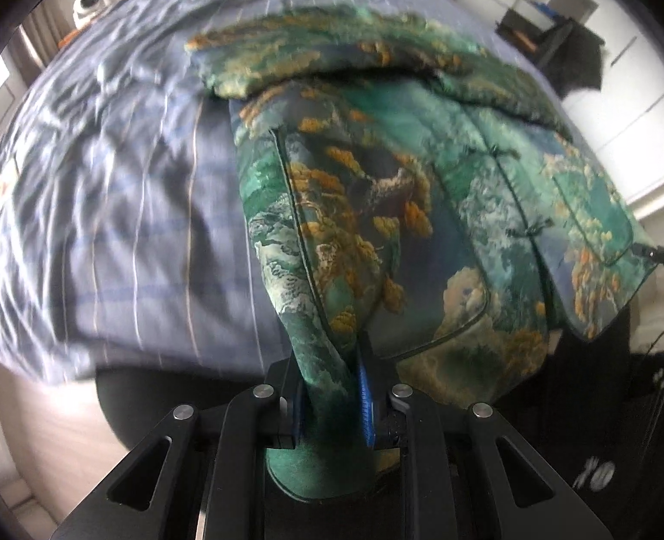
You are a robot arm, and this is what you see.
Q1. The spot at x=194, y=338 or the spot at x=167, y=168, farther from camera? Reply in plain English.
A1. I'd go with the spot at x=167, y=168.

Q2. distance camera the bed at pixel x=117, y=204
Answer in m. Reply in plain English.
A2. Roughly 0.165 metres.

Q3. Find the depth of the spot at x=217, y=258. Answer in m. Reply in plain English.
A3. The camera is 0.169 metres from the spot at x=217, y=258.

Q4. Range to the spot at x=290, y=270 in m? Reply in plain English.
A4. It's about 0.106 metres away.

